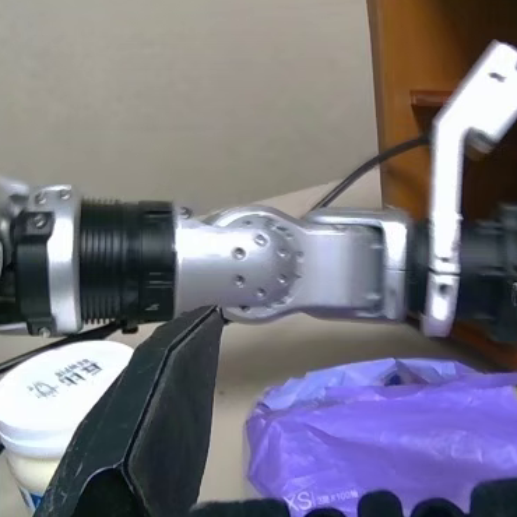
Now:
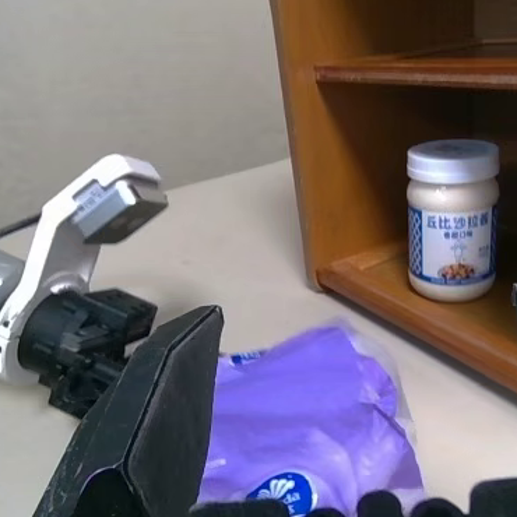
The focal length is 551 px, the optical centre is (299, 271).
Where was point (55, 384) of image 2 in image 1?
hidden
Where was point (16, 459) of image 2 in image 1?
hidden
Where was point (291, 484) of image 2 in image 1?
out of view
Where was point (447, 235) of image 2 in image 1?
out of view
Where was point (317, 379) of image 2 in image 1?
[457, 430]
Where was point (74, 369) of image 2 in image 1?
hidden
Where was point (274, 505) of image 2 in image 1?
on the gripper
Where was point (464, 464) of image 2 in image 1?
out of view
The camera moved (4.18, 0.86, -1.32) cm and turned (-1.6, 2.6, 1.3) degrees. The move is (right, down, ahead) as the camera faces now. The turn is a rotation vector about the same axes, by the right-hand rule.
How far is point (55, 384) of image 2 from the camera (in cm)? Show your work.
Match in image 1: hidden, so can't triangulate
Depth ≈ 28.6 cm
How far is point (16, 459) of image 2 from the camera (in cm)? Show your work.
Match in image 1: hidden, so can't triangulate
Depth ≈ 25.1 cm
